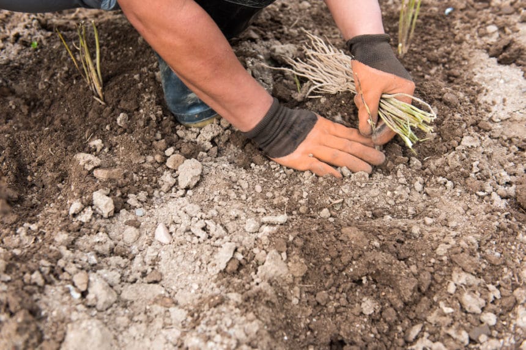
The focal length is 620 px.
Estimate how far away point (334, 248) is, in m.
0.824
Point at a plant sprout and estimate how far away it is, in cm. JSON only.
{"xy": [342, 80], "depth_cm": 99.2}
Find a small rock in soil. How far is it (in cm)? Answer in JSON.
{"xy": [100, 293], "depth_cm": 76.7}
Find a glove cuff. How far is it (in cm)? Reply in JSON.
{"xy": [282, 129], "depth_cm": 93.4}
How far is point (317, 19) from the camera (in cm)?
118.3
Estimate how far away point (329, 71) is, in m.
1.011
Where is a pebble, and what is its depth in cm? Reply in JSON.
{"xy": [88, 336], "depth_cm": 72.9}
